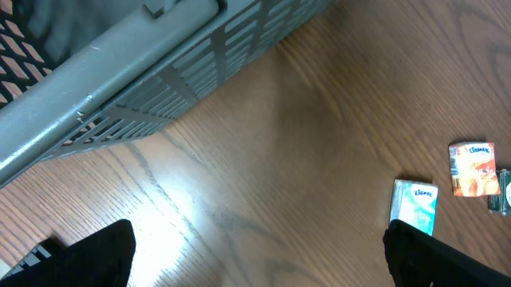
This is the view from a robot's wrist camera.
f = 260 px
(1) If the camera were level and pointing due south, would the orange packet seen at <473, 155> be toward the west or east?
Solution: West.
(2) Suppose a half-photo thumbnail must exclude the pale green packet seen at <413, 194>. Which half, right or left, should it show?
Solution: Left.
